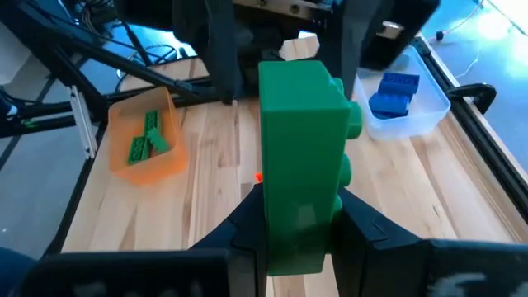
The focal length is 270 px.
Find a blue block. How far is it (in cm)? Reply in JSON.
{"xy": [398, 82], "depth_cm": 50.1}
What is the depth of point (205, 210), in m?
0.458
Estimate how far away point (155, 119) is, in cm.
57.2
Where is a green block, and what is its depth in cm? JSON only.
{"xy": [305, 104], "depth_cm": 6.2}
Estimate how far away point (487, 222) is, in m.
0.385
